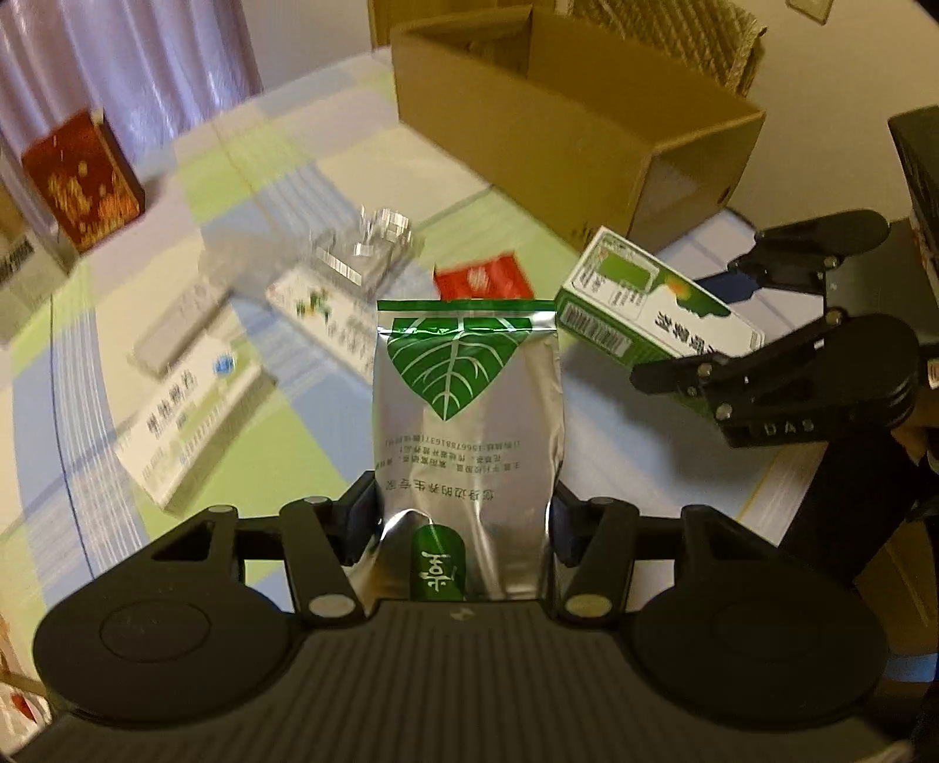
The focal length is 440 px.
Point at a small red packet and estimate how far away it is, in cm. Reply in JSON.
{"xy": [485, 279], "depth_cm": 31.5}
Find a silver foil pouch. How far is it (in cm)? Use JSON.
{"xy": [467, 423], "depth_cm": 14.4}
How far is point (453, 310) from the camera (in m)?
0.17
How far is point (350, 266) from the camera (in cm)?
31.3
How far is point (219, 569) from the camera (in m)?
0.07
